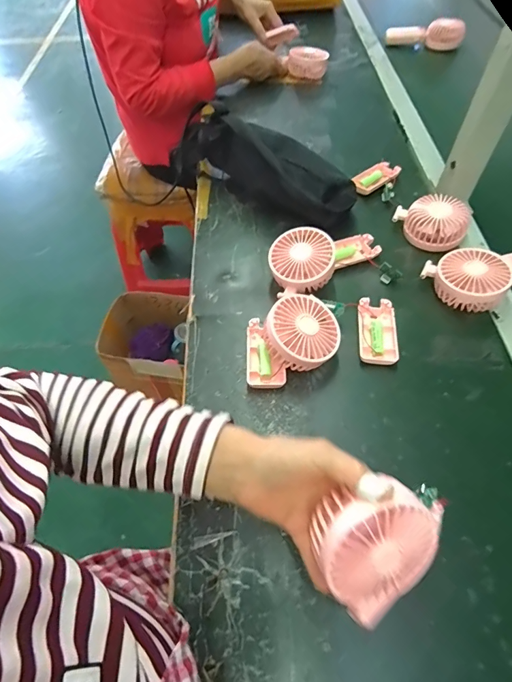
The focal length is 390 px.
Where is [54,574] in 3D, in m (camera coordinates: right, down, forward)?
(-0.100, 0.116, 0.191)

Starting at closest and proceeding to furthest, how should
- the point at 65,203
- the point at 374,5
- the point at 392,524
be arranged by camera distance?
the point at 392,524, the point at 374,5, the point at 65,203

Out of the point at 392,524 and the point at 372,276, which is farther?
the point at 372,276

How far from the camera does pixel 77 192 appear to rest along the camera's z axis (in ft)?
5.416

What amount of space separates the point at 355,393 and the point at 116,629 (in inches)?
13.07

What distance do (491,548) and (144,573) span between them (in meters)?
0.362

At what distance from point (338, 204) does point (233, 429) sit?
15.62 inches

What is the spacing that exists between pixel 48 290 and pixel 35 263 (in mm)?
122

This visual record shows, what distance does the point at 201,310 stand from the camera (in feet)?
1.714

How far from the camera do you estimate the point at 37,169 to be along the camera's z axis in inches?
70.04

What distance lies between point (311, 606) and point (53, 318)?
4.971ft

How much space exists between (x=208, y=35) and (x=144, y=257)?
87.2 cm

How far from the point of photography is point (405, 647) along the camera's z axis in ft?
1.082

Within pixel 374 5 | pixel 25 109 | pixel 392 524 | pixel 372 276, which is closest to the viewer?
pixel 392 524

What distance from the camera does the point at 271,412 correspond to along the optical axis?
444 mm

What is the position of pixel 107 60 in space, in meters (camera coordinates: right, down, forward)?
(-0.273, -0.516, 0.709)

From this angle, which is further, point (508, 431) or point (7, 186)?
point (7, 186)

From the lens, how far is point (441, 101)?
98.8 cm

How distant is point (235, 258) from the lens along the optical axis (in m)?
0.576

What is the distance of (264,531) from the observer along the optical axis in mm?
375

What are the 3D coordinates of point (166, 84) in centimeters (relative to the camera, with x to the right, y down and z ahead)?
(-17.3, -49.5, 74.5)

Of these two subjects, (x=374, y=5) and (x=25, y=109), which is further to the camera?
(x=25, y=109)

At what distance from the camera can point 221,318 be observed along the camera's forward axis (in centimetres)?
51.7
